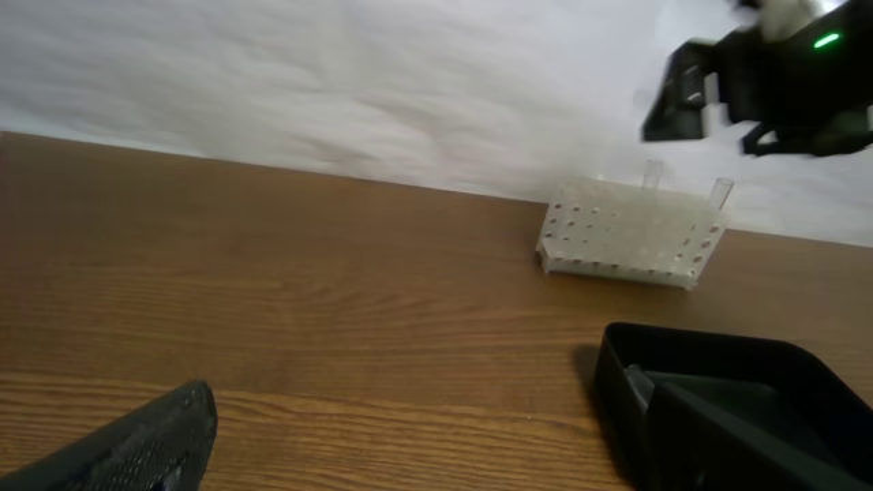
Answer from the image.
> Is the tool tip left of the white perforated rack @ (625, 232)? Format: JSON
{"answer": true}
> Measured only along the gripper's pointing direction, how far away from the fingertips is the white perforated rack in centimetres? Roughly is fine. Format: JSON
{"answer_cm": 36}
